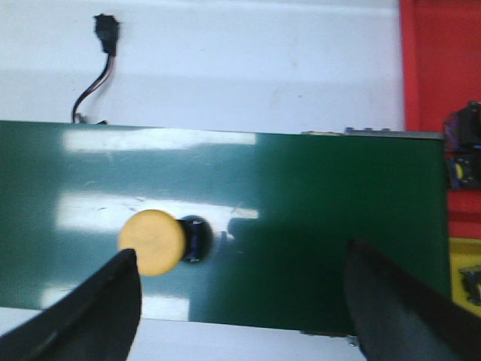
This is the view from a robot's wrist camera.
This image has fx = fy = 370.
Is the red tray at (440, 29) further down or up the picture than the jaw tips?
up
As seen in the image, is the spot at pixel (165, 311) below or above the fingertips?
below
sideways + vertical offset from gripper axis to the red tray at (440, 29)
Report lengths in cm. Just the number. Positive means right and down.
(19.6, -7.3)
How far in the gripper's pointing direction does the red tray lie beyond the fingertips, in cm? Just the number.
30.3
